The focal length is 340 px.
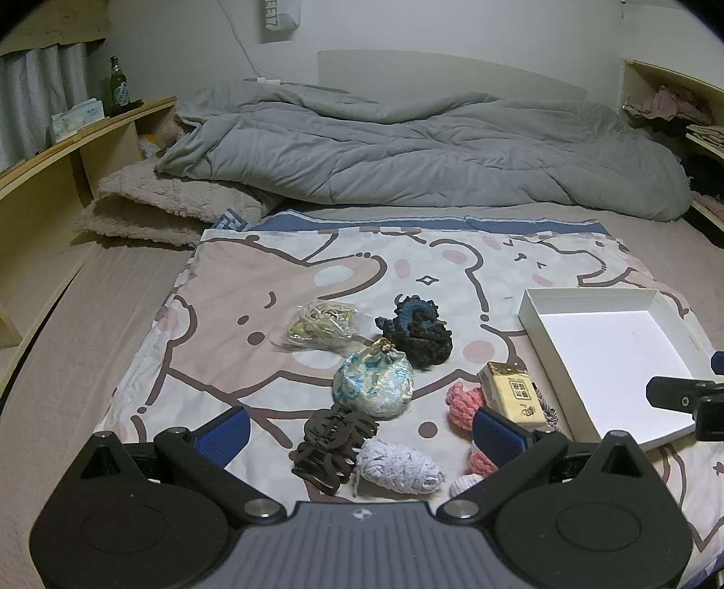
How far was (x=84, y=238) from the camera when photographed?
0.658 metres

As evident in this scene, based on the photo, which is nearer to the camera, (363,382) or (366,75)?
(363,382)

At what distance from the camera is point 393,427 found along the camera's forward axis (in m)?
0.352

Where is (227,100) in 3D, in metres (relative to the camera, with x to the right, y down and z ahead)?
(-0.389, -0.671, 0.761)

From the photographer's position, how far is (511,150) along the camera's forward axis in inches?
31.01

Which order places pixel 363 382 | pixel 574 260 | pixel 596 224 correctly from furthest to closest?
pixel 596 224 → pixel 574 260 → pixel 363 382

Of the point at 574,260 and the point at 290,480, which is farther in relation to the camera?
the point at 574,260

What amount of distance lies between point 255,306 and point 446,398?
1.038ft

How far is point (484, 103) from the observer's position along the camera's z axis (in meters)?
0.944

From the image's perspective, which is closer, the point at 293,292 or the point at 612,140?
the point at 293,292

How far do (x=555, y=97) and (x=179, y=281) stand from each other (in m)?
1.529

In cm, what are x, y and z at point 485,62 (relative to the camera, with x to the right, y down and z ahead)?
(48.0, -103.5, 93.3)

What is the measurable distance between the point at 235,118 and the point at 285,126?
0.160 m

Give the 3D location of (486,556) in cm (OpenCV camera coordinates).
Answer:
(2.1, 3.9, 4.6)

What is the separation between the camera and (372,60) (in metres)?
0.942

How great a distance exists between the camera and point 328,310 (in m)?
0.452

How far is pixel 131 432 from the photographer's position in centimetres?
31.0

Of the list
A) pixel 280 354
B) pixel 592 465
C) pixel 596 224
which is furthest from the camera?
pixel 596 224

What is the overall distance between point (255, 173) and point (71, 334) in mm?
510

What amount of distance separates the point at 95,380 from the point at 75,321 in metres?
0.187

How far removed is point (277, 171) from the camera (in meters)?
0.677

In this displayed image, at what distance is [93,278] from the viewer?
0.559m

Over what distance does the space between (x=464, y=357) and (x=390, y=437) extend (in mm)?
147
